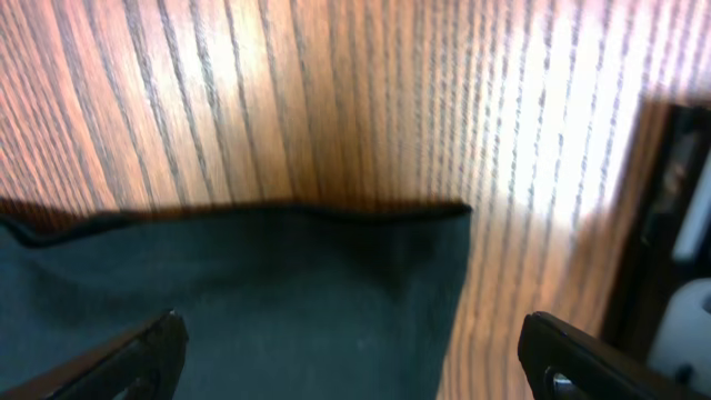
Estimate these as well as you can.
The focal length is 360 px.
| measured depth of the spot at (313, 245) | 14 cm. |
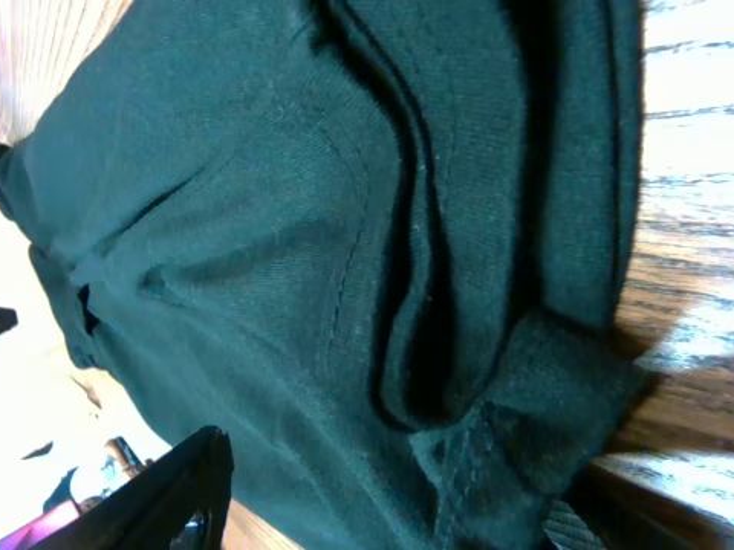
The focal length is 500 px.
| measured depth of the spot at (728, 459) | 7 cm. |
